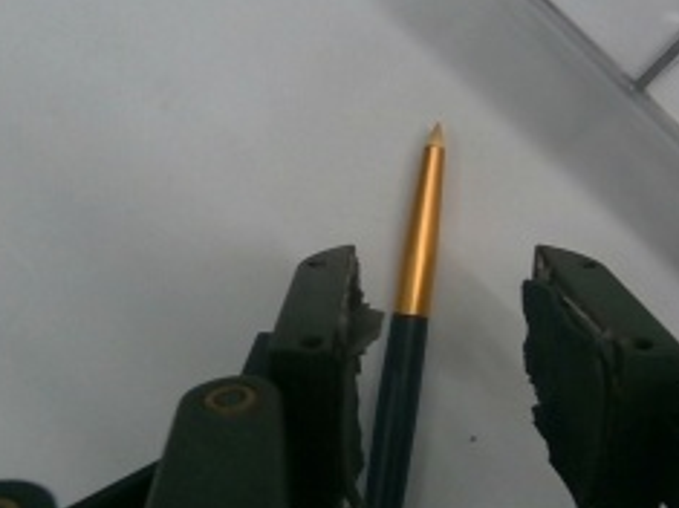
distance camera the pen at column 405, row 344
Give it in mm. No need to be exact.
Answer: 126 mm.
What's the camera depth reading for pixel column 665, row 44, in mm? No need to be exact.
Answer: 132 mm.
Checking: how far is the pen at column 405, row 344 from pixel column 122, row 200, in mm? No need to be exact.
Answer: 69 mm.
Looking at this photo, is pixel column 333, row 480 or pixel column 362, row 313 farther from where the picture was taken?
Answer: Pixel column 362, row 313.
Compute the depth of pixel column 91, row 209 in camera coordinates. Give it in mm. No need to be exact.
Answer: 140 mm.
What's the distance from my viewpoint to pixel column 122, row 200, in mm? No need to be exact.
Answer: 140 mm.
